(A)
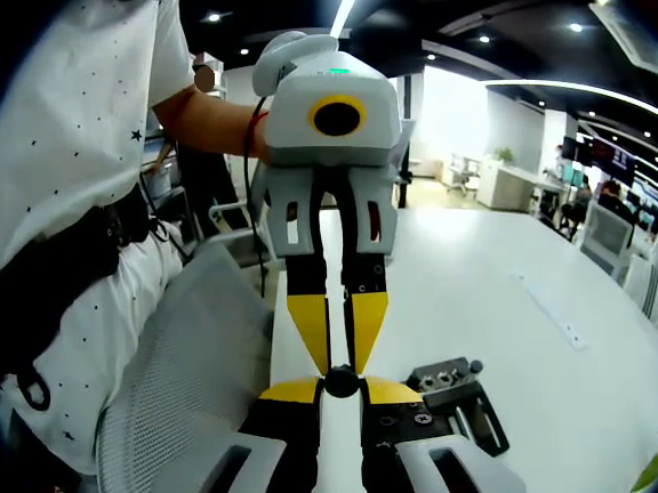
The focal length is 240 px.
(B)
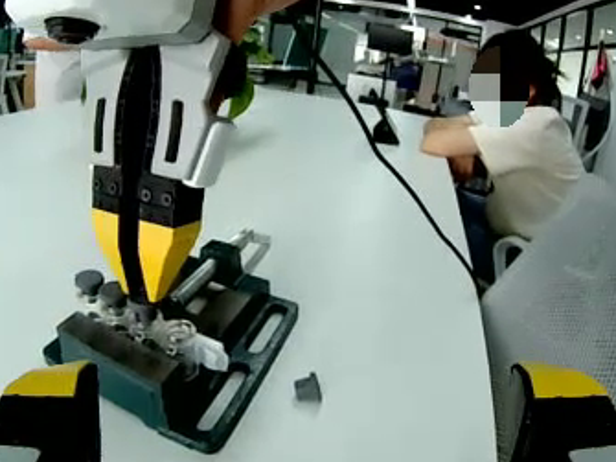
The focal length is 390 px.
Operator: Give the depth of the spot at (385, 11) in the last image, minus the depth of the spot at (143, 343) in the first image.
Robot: 17 ft
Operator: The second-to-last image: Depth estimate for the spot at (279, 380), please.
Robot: approximately 1 ft
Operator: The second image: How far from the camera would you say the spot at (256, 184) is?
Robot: approximately 2 ft
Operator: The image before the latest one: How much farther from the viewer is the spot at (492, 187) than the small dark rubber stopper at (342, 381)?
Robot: approximately 10 ft
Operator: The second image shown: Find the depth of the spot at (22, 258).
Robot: approximately 1 ft
